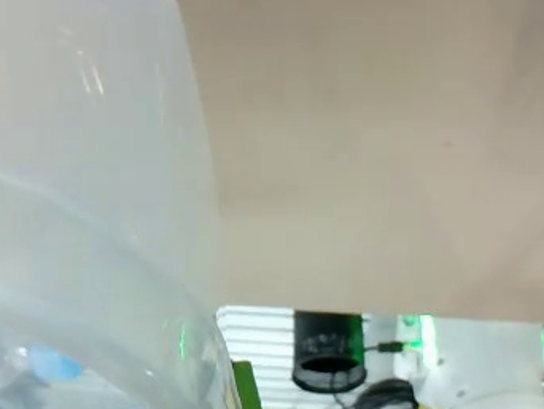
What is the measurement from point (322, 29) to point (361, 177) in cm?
9.8

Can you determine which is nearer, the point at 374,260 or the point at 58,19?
the point at 58,19

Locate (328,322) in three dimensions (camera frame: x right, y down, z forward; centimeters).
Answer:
(6.1, 12.4, 60.6)

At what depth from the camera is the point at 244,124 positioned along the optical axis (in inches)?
12.39

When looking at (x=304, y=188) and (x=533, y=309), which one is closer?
(x=304, y=188)

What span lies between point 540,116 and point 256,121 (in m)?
0.160

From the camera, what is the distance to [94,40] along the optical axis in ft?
0.817

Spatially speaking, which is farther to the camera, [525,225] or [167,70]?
[525,225]

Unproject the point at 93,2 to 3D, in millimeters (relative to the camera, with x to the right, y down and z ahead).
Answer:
(-79, -93, 243)

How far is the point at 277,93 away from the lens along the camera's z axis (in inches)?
11.79

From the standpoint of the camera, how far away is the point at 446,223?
0.362 metres

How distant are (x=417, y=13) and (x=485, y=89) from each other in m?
0.060

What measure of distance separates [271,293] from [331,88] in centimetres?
17.4

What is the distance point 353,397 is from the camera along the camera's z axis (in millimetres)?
797

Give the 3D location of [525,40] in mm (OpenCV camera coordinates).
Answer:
(131, -86, 270)

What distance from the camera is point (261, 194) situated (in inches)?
13.75

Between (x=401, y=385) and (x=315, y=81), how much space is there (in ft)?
1.861

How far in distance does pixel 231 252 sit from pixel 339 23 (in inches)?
6.90

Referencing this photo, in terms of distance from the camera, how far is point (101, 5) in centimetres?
24.5

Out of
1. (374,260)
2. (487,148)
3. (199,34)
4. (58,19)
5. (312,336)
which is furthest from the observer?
(312,336)

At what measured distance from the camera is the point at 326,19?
27.0cm

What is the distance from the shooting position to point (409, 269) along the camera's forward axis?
39.3cm

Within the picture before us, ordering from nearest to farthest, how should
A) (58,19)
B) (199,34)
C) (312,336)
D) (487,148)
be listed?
1. (58,19)
2. (199,34)
3. (487,148)
4. (312,336)
